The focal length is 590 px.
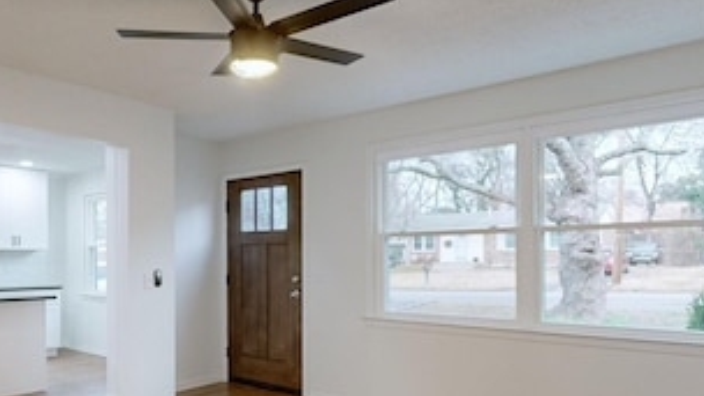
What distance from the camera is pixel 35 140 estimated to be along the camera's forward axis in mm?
5244

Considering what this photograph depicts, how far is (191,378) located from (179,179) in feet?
6.61

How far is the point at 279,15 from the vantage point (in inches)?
122

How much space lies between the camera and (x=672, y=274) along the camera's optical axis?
4142 mm

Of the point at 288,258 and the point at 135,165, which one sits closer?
the point at 135,165

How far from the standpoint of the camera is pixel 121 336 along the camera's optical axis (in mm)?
4298

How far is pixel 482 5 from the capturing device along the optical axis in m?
3.30

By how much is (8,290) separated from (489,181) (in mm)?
5627

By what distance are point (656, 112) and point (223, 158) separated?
144 inches

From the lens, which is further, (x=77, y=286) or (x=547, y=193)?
(x=77, y=286)

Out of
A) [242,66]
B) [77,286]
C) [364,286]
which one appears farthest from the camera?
[77,286]

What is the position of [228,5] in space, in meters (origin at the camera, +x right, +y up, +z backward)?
(-0.50, 0.75, -2.35)

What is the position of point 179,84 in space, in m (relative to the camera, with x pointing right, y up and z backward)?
(-1.23, 0.80, -4.09)

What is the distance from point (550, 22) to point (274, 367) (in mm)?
3710

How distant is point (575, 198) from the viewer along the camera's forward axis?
4479 mm

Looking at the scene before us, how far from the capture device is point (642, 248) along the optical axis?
4222mm

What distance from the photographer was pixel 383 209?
5.22m

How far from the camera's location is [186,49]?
11.3 ft

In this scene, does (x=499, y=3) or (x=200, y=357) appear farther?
(x=200, y=357)

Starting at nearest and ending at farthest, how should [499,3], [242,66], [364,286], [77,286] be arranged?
1. [242,66]
2. [499,3]
3. [364,286]
4. [77,286]

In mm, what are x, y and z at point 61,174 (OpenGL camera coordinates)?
(-3960, 351, -7449)

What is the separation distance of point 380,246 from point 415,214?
383 mm

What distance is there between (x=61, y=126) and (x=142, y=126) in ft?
2.53
